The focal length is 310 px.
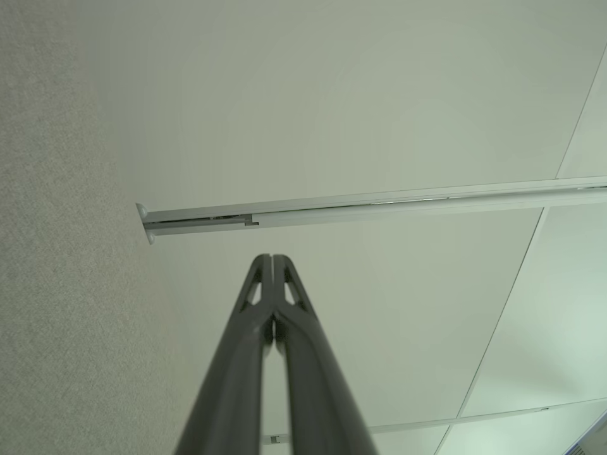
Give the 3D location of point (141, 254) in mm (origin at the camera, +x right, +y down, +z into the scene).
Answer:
(-199, 33, 364)

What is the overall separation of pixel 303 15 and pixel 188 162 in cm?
37.0

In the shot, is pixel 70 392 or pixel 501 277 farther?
pixel 501 277

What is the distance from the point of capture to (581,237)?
2.936 feet

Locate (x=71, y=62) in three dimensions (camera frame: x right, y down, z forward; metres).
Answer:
(-0.210, -0.150, 0.263)

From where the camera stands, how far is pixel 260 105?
2.138 ft

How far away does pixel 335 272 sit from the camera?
888 millimetres

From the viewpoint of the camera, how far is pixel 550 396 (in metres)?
1.282

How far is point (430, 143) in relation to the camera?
29.52 inches

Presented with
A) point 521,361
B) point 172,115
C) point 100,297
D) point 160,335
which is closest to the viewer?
point 100,297

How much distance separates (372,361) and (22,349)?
1.098 m

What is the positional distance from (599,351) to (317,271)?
1.146 metres

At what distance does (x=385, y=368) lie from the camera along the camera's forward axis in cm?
112.7

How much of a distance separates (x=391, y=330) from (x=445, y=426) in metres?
0.688

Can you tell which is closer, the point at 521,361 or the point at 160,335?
the point at 160,335

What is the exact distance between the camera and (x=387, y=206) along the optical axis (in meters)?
0.798

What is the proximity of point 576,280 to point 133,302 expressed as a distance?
1.223 m

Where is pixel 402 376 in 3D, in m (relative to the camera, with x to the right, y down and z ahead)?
(0.369, 0.563, 1.163)

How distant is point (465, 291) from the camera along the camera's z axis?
0.990m

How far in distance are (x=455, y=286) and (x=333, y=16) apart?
31.42 inches

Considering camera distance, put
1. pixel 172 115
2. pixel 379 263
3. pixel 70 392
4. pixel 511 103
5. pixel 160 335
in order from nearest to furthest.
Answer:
1. pixel 70 392
2. pixel 160 335
3. pixel 172 115
4. pixel 511 103
5. pixel 379 263

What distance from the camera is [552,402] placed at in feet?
4.299
